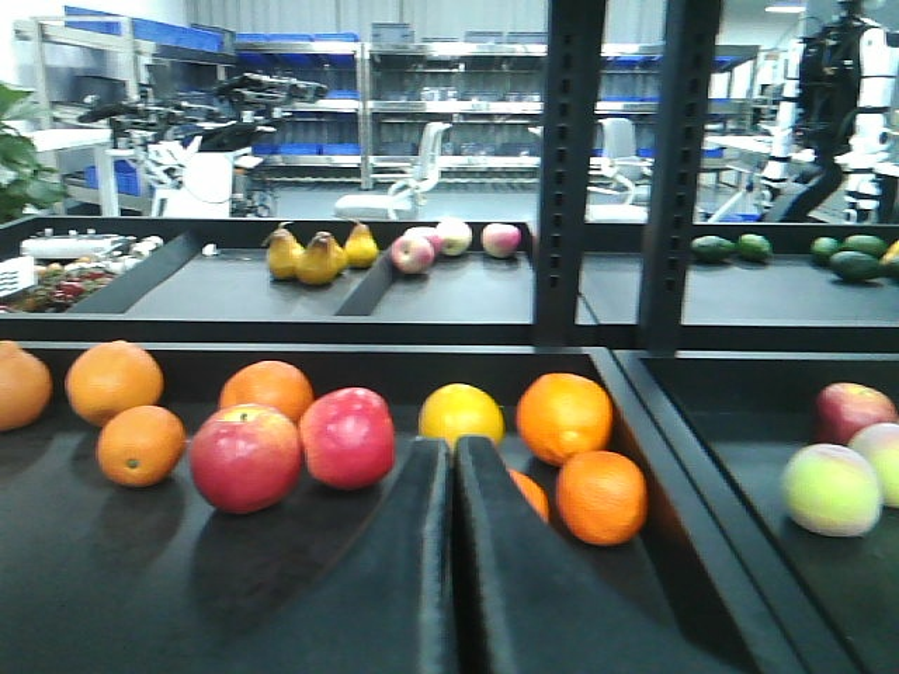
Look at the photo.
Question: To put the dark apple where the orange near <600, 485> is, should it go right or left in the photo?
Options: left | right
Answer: left

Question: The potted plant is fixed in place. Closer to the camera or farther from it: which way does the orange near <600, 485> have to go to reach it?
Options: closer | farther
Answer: farther

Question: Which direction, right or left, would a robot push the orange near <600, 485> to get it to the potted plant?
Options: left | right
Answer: left

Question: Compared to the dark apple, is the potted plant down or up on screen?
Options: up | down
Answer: up

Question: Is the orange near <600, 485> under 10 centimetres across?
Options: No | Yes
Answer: Yes

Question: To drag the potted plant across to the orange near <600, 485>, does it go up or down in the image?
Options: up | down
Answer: down

